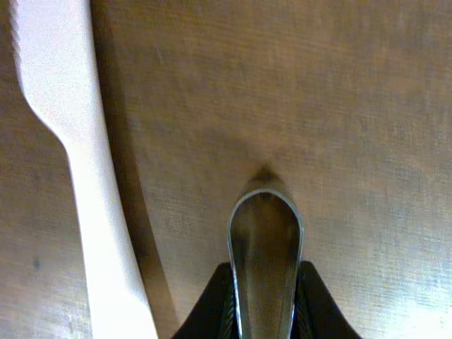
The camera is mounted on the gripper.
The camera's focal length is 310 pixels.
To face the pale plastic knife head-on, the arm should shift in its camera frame up.
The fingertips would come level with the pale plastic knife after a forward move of 0.9 inches.
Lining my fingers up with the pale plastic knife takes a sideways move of 2.4 inches to the left.
